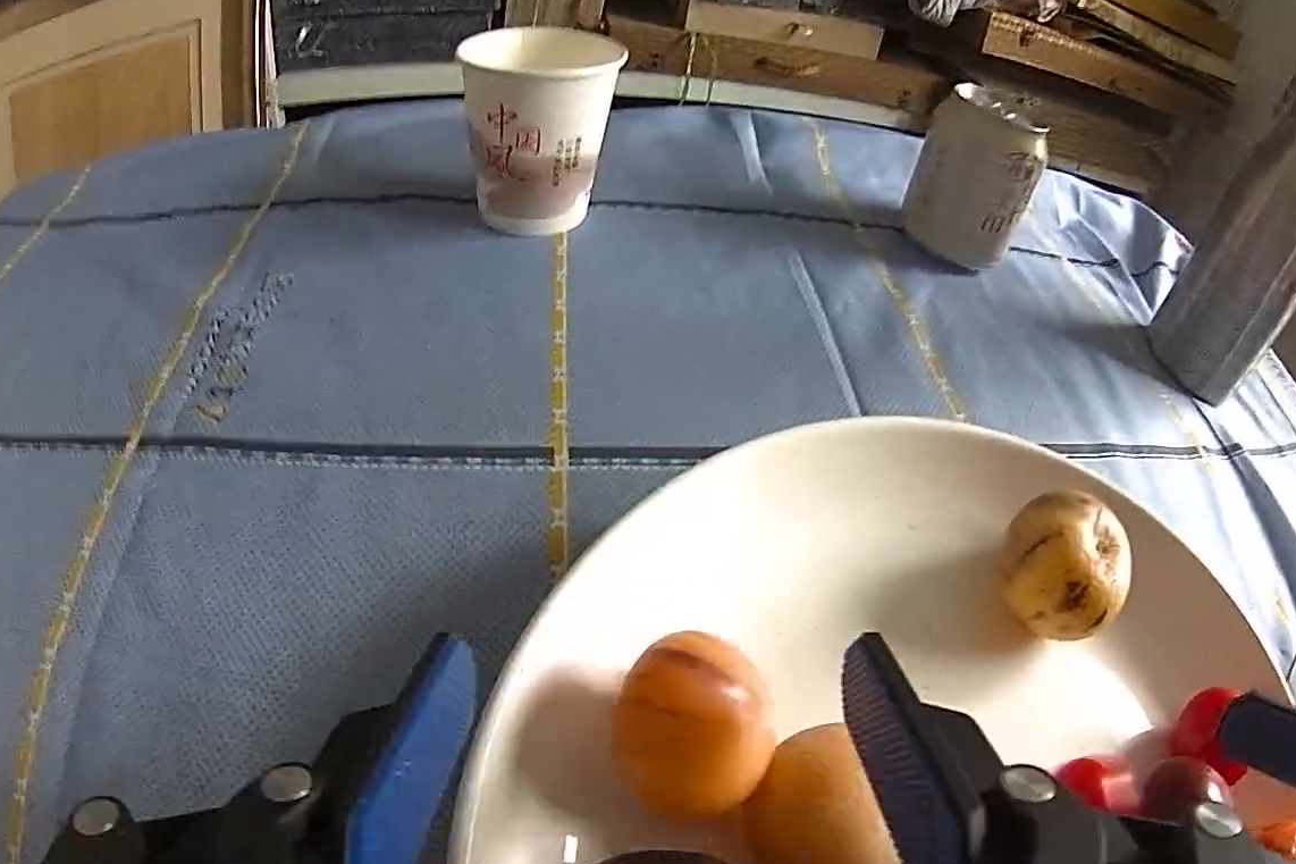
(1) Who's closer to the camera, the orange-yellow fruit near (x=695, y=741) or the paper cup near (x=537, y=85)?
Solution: orange-yellow fruit
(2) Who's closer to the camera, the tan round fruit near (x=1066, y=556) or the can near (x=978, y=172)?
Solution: tan round fruit
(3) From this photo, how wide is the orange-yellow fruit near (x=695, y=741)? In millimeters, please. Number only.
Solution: 30
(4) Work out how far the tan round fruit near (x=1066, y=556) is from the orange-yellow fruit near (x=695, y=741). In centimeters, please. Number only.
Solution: 11.6
